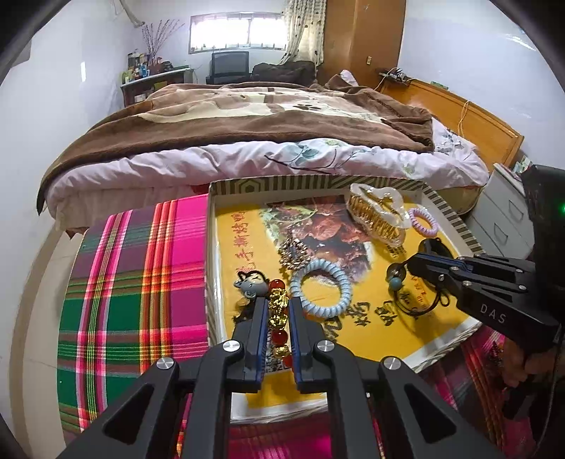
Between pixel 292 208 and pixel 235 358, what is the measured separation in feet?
0.674

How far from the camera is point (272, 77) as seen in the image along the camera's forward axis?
1.712 meters

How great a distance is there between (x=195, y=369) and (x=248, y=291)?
87mm

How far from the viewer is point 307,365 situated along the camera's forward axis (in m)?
0.072

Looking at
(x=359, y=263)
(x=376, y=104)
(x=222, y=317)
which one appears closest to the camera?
(x=222, y=317)

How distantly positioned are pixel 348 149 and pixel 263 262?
1.569ft

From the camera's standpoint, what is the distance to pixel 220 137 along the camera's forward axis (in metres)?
0.503

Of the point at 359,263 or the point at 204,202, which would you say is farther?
the point at 204,202

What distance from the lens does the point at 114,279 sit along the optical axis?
171 millimetres

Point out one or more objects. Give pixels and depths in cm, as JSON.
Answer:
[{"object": "plaid cloth", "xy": [134, 282], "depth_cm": 17.3}, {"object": "blue bead", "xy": [396, 281], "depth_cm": 17.4}]

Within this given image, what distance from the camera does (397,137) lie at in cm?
74.2

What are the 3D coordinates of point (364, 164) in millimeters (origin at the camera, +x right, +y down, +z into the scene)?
(231, -224, 529)

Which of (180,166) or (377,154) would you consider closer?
(180,166)

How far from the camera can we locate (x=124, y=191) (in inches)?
16.84

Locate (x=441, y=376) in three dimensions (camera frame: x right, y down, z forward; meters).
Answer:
(0.146, 0.117, 0.128)

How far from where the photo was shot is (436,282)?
0.138m

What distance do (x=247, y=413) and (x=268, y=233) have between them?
6.63 inches

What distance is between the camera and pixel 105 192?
40.7cm
